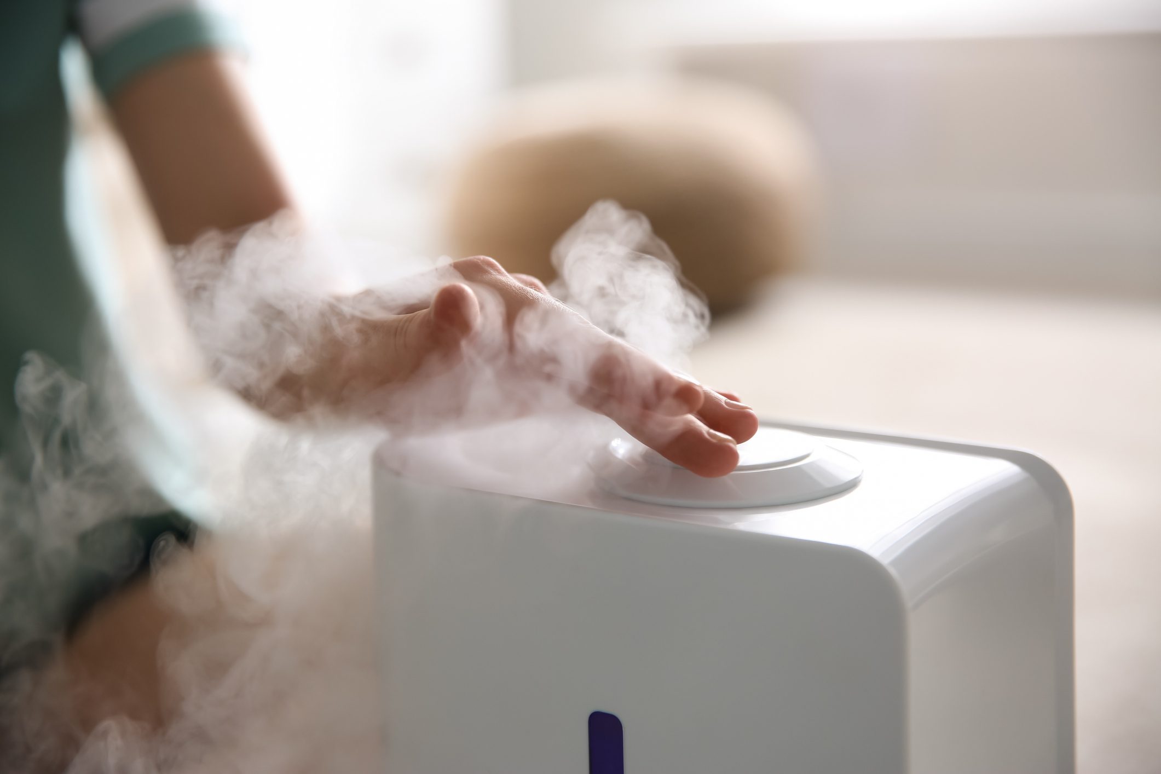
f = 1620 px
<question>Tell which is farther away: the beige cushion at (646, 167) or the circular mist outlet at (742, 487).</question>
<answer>The beige cushion is further.</answer>
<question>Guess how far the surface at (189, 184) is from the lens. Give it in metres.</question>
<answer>0.930m.</answer>
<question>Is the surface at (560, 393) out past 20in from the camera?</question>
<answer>Yes.</answer>
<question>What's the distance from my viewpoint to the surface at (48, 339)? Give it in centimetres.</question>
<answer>96.4cm.</answer>
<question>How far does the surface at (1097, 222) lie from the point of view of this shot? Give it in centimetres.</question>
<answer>The camera is 252.8cm from the surface at (1097, 222).</answer>
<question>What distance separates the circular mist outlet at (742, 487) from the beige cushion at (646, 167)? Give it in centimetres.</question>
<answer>Just about 126.4cm.</answer>
